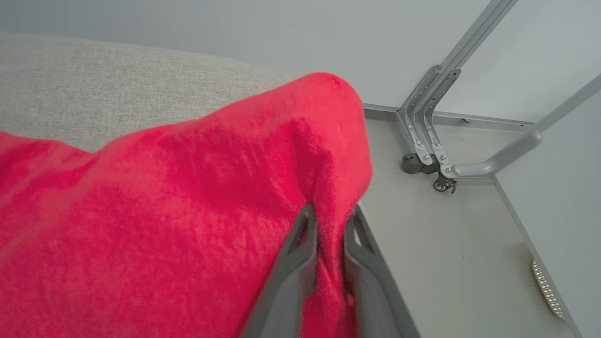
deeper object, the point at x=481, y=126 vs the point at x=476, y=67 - The point at x=481, y=126
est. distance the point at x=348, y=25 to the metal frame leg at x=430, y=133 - 0.404 m
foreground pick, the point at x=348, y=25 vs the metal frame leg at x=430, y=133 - The point at x=348, y=25
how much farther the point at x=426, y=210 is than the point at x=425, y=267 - 0.103 m
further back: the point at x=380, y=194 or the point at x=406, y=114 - The point at x=406, y=114
